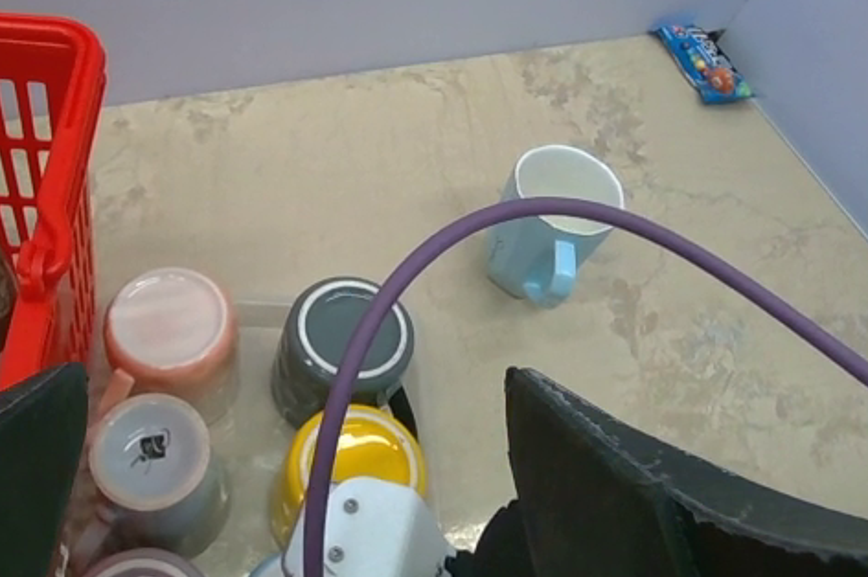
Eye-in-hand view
Query: With equal real widths, which would appear wider in the image: the blue snack packet near (692, 46) or the yellow mug near (377, 447)?
Result: the yellow mug
Query: Sorting items by how far they are from the camera, farthest first, does the blue-grey mug near (536, 258) come after the blue snack packet near (692, 46)?
Result: yes
Query: Which of the yellow mug near (377, 447) or the blue snack packet near (692, 46) does not have the other one to its right, from the camera's view?
Result: the blue snack packet
Query: Which way would a fan aimed from the blue snack packet near (692, 46) at the yellow mug near (377, 447) push the air, right or left as seen by the camera?
Result: left
